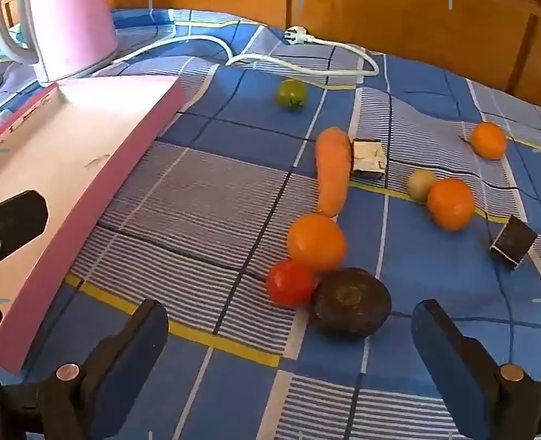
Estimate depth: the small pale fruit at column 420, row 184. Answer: 24 centimeters
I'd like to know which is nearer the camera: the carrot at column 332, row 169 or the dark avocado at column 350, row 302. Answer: The dark avocado
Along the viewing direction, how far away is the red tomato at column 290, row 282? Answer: 17 centimeters
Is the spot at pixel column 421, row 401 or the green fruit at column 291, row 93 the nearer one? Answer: The spot at pixel column 421, row 401
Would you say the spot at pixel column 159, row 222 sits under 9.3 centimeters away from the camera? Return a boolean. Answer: False
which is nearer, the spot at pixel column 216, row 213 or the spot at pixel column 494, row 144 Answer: The spot at pixel column 216, row 213
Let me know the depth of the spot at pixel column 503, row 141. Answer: 27 centimeters
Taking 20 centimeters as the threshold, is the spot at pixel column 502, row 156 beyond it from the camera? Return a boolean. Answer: True
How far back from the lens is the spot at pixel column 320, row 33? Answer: 47 centimeters
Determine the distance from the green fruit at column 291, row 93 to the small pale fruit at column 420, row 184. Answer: 16 centimeters
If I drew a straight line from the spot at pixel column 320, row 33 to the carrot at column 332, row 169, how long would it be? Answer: 35 centimeters
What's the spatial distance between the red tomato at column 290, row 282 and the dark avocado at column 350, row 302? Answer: 3 centimeters
